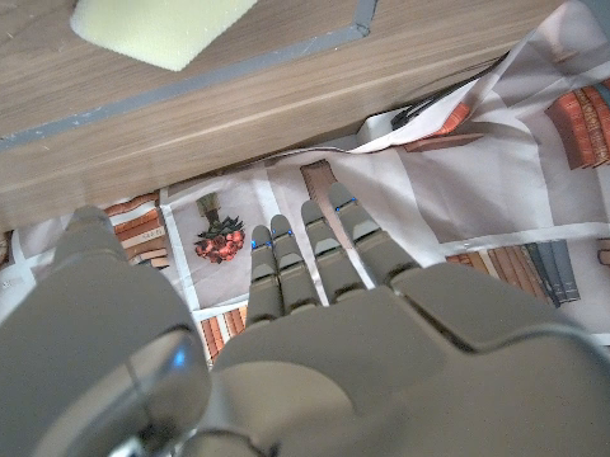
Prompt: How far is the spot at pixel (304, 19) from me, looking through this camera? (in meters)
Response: 0.219m.

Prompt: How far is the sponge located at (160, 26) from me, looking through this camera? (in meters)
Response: 0.160m.

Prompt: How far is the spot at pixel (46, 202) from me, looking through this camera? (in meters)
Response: 0.405m.

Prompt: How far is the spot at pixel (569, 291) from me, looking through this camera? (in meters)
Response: 0.489m.

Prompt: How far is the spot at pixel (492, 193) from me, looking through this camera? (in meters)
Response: 0.487m.

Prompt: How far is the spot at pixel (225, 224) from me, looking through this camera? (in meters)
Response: 0.480m.

